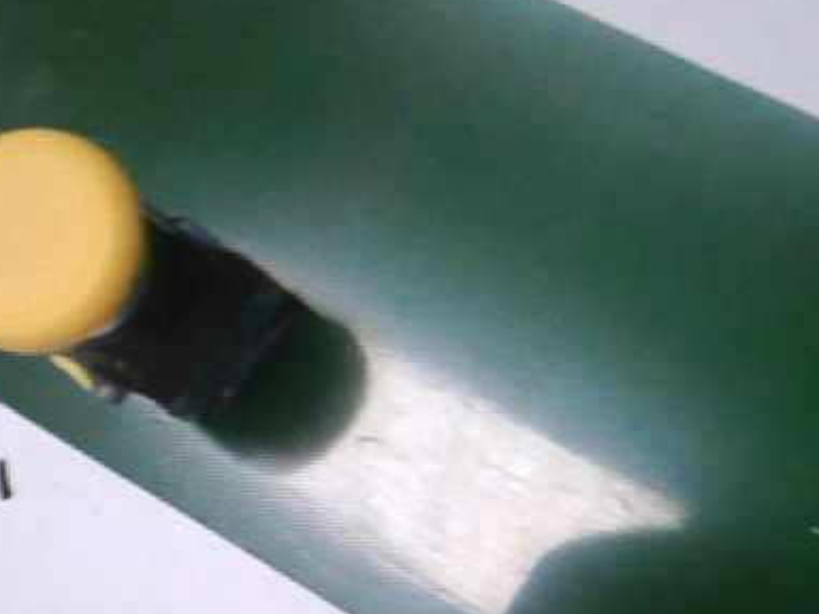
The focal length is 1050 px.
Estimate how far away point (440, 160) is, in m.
0.245
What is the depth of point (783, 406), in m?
0.229
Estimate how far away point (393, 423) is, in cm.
24.0
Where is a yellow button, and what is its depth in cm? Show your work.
Position in the image: (33, 231)
Endpoints: (33, 128), (33, 350)
Apparent span = 350 - 128 = 222 px
Actual span: about 3.4 cm
Depth = focal length * actual span / apparent span = 1050 * 3.4 / 222 = 16.1 cm
